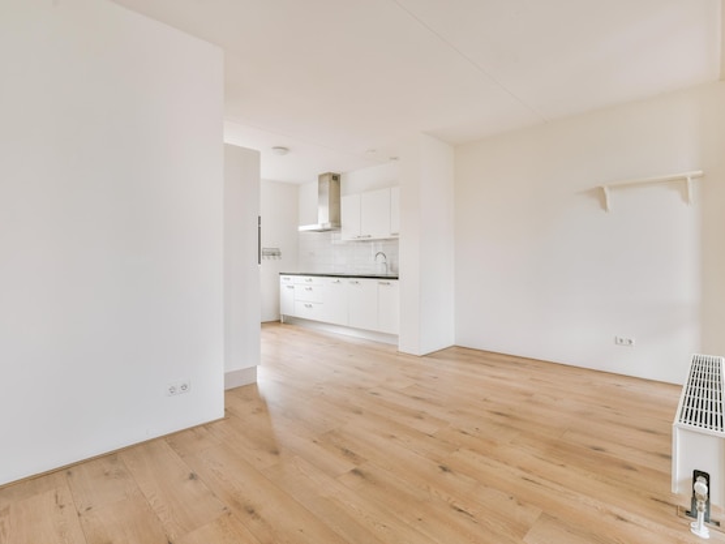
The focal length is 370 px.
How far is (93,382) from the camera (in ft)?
6.77

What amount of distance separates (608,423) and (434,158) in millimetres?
3216

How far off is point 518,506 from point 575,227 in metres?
3.00

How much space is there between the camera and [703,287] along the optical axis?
3042mm

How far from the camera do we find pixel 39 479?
1.89m

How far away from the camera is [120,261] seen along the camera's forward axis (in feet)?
7.10

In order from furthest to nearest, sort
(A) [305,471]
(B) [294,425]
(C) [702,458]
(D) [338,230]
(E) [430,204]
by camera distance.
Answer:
(D) [338,230], (E) [430,204], (B) [294,425], (A) [305,471], (C) [702,458]

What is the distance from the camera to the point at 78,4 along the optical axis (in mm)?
2012

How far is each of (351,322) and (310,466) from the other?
10.9ft

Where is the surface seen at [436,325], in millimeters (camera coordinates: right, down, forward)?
(909, 662, 4506)

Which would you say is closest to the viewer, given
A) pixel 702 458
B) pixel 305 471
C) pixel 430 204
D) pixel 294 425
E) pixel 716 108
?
pixel 702 458

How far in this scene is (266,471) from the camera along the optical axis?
1.93m

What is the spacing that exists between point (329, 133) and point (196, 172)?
216 cm

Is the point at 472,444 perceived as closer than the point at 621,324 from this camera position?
Yes

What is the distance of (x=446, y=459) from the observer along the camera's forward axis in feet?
6.67

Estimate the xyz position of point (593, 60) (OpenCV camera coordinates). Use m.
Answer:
(1.72, -1.57, 2.70)

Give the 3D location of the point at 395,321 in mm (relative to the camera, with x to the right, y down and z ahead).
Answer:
(429, 643, 4726)

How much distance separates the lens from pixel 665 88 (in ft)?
10.2

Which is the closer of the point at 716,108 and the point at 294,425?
the point at 294,425

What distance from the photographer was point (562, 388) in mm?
3177

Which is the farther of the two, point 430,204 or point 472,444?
point 430,204

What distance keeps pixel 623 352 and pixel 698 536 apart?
7.70ft

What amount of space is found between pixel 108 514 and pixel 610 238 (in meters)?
4.25
